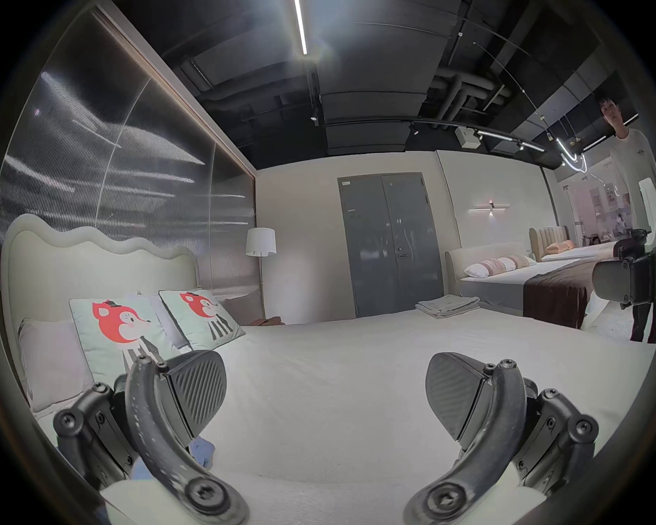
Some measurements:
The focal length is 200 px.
Operator: What's the camera depth reading for pixel (302,253)?
A. 9.6 feet
B. 2.4 feet
C. 4.8 feet
D. 19.3 feet
Robot: A. 9.6 feet
Operator: Work out how far pixel (436,102) is from the camera's viewpoint.
A. 7.9 feet
B. 4.6 feet
Robot: A. 7.9 feet
Operator: What's the z-distance of pixel (264,143) from the camera?
A. 40.1 feet
B. 16.2 feet
C. 10.3 feet
D. 25.5 feet
Robot: C. 10.3 feet
Operator: What distance separates pixel (286,131) from the camera?
A. 10.2 feet
B. 5.1 feet
C. 14.4 feet
D. 7.2 feet
Robot: A. 10.2 feet
Operator: Using depth, how far is pixel (436,102) from pixel (410,277)?
A. 10.6 feet
B. 17.0 feet
Robot: A. 10.6 feet
Operator: What's the depth of pixel (254,220) in this frame?
A. 6.4 feet
B. 4.1 feet
C. 9.8 feet
Robot: C. 9.8 feet
Operator: Give the depth of pixel (399,403) relative to the camera.
A. 1.1 feet
B. 2.4 feet
C. 5.0 feet
Robot: A. 1.1 feet
Operator: Does pixel (410,277) fall at a range of less than 6.6 feet from the camera?
A. No
B. Yes
Robot: A. No
